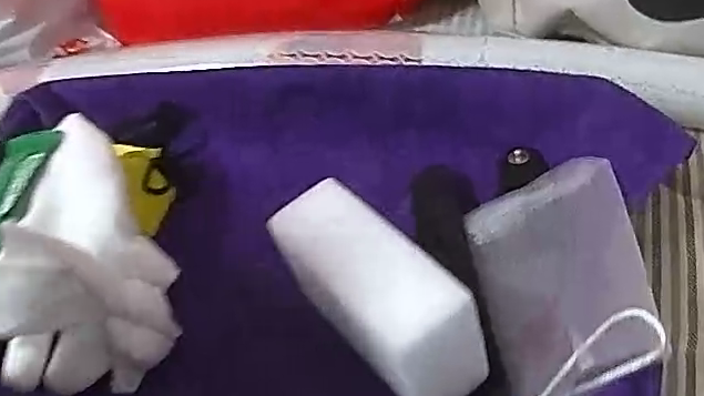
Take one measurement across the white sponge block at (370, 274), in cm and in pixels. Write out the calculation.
Physical size ≈ 9.1 cm
Opposite edges: (299, 196), (473, 388)
Apparent size = sqrt((473 - 299)^2 + (388 - 196)^2) = 259 px
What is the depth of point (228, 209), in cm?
33.2
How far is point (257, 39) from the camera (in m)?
0.366
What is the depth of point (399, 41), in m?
0.338
